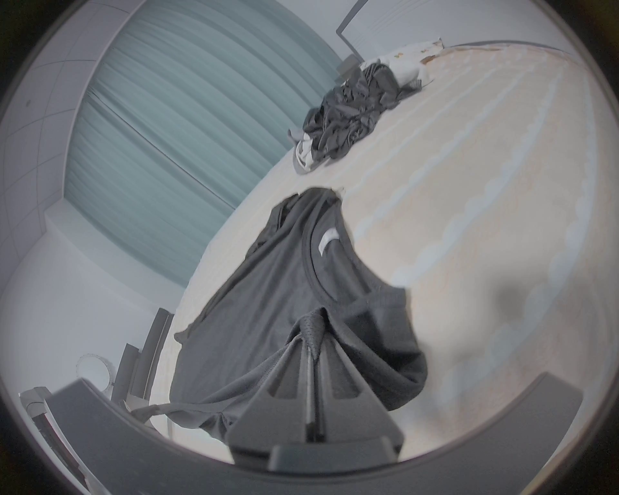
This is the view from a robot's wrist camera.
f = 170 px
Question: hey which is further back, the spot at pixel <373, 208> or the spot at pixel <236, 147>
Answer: the spot at pixel <236, 147>

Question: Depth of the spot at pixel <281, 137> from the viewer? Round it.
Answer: 1.3 m

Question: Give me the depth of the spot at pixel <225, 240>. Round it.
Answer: 0.8 m

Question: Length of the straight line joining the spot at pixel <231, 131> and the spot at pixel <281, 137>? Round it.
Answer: 0.5 m

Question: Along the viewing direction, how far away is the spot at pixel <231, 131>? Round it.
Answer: 1.2 m

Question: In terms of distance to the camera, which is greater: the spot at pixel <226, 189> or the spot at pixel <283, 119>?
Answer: the spot at pixel <226, 189>

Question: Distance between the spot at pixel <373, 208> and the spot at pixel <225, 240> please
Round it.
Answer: 0.8 m

